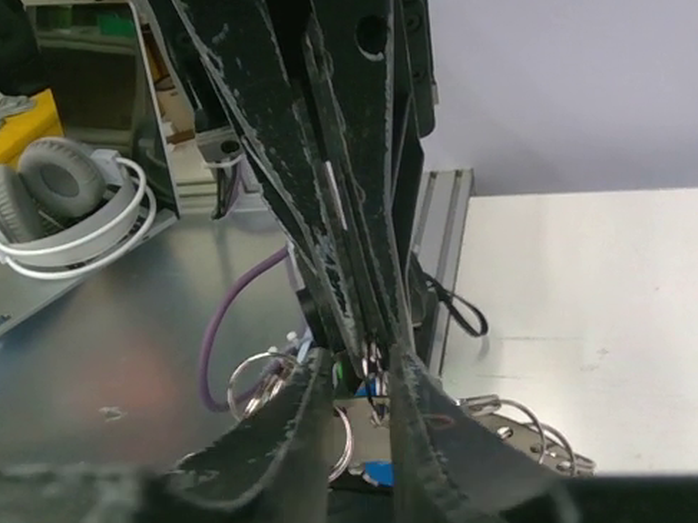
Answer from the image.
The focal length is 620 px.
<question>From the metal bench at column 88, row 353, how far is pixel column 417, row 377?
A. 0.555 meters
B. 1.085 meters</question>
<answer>A. 0.555 meters</answer>
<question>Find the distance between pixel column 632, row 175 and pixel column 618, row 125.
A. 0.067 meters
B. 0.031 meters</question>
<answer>A. 0.067 meters</answer>
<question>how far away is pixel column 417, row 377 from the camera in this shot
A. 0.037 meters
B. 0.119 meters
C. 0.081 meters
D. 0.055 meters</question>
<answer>B. 0.119 meters</answer>
